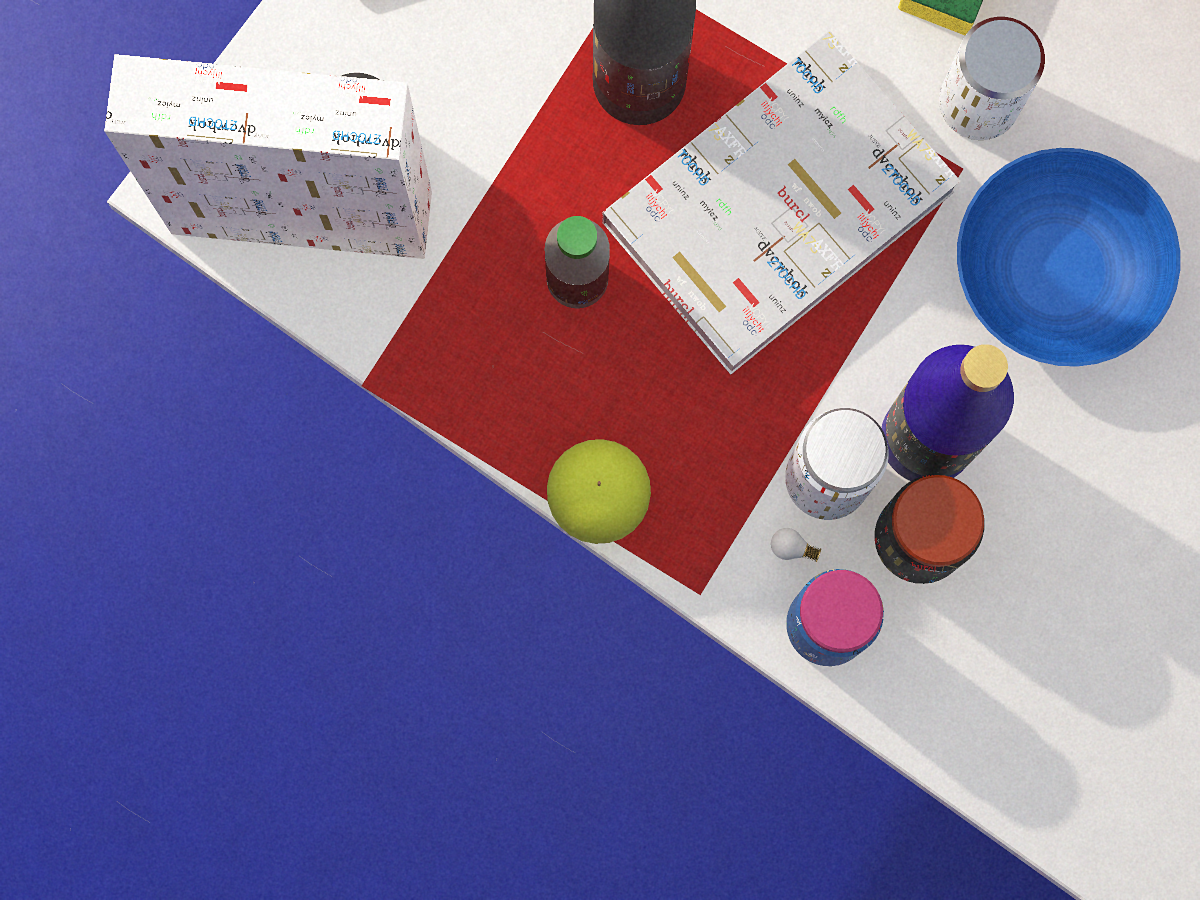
How far is the bottle seen at (949, 411) from where the picture was taken? (in cm) Number only.
185
Guess how far the box seen at (273, 155) is from the lens. (in cm) Number only.
182
Distance from camera: which is greater, the surface at (479, 653) or the jar seen at (836, 463)?
surface at (479, 653)
How far is the surface at (602, 288) from me, looking through this camera? (in cm) Number only.
206
Straight-line distance, the jar seen at (836, 463) to the bottle seen at (949, 411)? (in cm) Number only.
11
is the camera less than 500 cm away from the surface at (1076, 169)
yes
